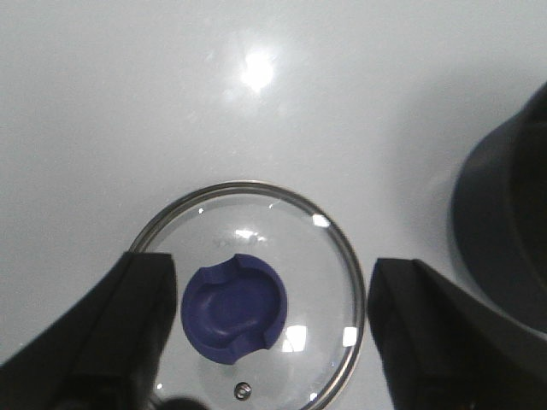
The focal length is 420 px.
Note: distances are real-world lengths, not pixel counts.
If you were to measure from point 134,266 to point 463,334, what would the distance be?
7.3 centimetres

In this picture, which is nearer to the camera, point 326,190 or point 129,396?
point 129,396

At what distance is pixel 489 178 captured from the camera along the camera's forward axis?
0.251 metres

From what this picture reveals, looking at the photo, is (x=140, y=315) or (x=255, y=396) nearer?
(x=140, y=315)

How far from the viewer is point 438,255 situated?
0.987 ft

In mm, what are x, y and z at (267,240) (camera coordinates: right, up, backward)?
(-5, -40, -304)

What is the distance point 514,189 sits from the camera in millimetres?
311

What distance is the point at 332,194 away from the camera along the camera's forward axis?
312mm

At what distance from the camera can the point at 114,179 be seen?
315 millimetres

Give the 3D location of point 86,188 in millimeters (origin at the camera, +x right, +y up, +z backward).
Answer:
(-140, -2, -314)

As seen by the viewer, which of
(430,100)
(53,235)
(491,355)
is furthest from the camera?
(430,100)

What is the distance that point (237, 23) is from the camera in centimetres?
34.4

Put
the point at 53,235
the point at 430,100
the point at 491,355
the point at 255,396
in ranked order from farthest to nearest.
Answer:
the point at 430,100 > the point at 53,235 > the point at 255,396 > the point at 491,355

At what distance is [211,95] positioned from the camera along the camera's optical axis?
331mm

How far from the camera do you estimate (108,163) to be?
319 millimetres

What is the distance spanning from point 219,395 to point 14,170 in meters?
0.222

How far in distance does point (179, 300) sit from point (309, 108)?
0.566ft

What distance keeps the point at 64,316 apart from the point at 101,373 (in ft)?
0.059

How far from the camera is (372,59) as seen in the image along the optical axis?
336 mm

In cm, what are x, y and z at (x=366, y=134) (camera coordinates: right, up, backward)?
(7.1, 4.0, -32.2)

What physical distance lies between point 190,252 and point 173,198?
0.042 m

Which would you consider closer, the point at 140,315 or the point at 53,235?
the point at 140,315

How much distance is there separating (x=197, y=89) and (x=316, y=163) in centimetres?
11.1
